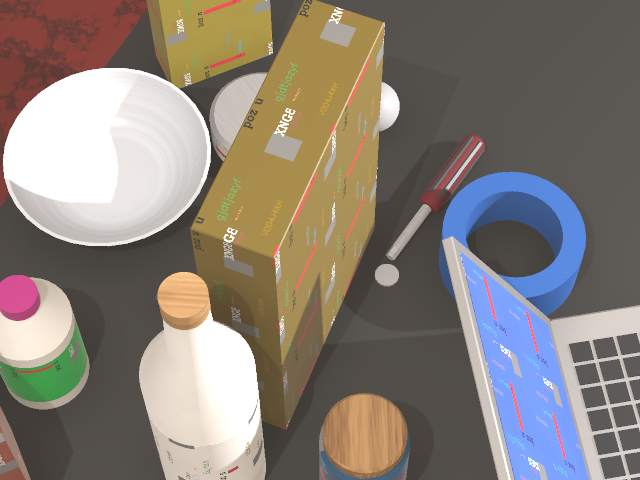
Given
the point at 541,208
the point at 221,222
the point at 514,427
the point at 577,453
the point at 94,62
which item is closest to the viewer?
the point at 221,222

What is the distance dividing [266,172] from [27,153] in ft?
1.241

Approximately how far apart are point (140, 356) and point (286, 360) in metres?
0.175

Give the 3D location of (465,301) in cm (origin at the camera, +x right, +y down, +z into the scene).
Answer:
(9.7, 4.1, 106.1)

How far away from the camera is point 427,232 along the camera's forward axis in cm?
128.9

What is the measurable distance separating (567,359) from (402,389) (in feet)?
0.424

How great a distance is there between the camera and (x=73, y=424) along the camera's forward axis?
121.3cm

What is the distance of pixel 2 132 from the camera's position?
2.223 meters

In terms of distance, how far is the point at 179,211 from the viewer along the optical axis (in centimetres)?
125.5

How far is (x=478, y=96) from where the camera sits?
1.349 metres

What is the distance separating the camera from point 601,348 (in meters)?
1.226

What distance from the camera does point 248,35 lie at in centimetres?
133.1

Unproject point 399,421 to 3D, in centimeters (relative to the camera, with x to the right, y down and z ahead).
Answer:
(5.5, 12.6, 110.0)

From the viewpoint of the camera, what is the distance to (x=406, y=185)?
1.309m

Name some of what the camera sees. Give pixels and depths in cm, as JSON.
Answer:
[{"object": "screwdriver", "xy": [442, 187], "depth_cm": 128.7}, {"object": "bowl", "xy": [107, 157], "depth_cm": 131.9}]

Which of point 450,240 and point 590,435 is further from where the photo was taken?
point 590,435

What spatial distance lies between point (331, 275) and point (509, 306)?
0.132 meters

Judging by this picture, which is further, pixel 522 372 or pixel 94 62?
pixel 94 62
